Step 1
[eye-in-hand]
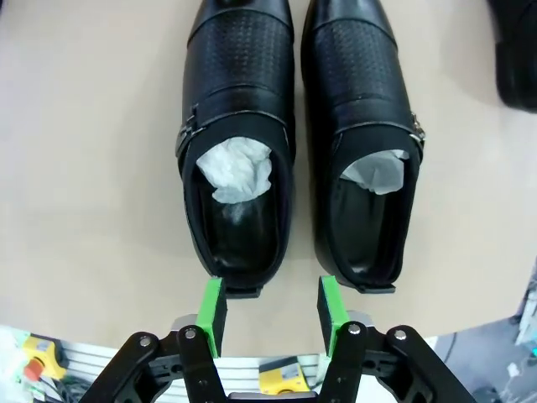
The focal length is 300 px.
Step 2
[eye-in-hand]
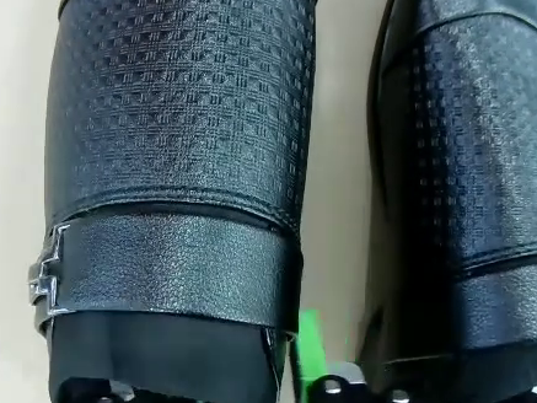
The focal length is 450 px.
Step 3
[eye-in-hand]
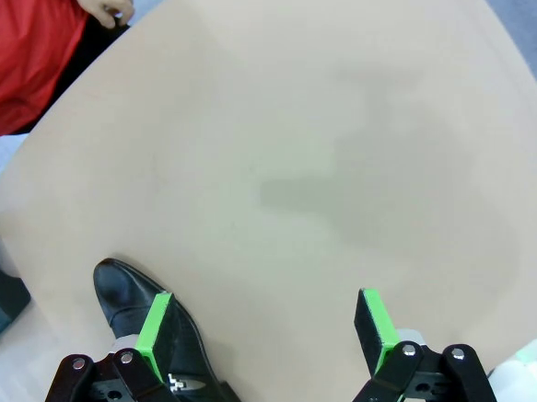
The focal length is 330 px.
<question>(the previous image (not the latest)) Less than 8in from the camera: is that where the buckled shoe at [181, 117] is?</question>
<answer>Yes.</answer>
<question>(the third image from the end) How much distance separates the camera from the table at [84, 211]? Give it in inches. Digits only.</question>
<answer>10.6</answer>
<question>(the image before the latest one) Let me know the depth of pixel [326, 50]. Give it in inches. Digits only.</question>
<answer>6.4</answer>
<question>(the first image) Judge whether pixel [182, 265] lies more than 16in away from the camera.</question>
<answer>No.</answer>
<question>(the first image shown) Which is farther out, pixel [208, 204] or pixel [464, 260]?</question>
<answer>pixel [464, 260]</answer>
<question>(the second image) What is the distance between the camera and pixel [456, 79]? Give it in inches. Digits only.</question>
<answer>5.1</answer>
